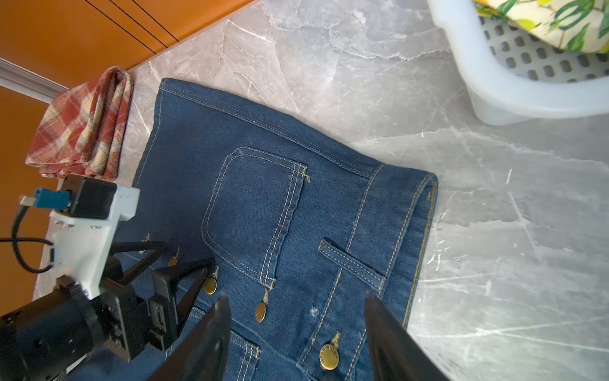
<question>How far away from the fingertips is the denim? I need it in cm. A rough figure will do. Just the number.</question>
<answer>13</answer>
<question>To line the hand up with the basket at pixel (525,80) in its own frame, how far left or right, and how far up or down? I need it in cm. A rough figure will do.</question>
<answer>right: 10 / up: 8</answer>
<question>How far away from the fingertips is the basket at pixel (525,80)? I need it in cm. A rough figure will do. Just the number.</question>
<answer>14</answer>
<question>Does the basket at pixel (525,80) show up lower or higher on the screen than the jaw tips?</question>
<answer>higher</answer>
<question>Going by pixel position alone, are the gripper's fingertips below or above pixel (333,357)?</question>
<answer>above</answer>
